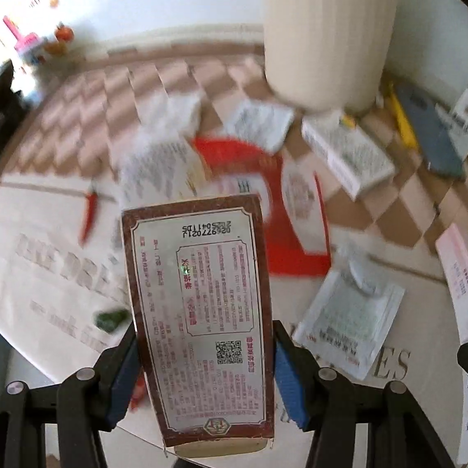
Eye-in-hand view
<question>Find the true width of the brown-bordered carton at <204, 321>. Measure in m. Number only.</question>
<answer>0.056</answer>
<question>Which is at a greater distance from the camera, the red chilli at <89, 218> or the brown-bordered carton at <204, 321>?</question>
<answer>red chilli</answer>
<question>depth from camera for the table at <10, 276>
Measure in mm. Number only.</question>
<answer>311</answer>
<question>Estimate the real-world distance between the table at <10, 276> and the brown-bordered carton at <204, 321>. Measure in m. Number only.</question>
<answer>0.374</answer>
